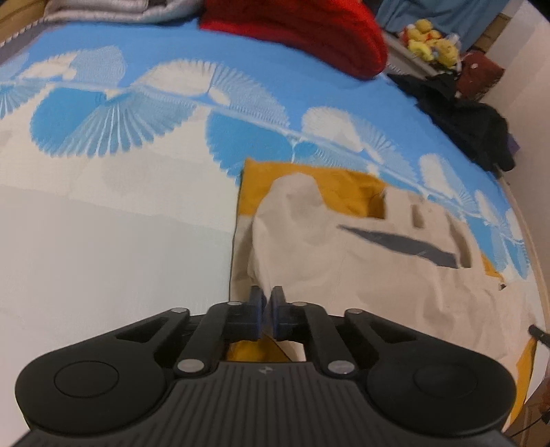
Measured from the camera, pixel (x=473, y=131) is 76 centimeters away.
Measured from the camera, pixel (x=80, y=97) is 28 centimeters away.
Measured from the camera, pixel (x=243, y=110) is 39 centimeters away.
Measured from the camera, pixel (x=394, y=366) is 6 centimeters away.
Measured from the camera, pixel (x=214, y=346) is 7 centimeters away.
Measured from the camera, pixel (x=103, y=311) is 18 centimeters away.
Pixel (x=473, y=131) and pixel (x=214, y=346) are 122 centimeters apart.
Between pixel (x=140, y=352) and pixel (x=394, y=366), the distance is 7 centimeters.
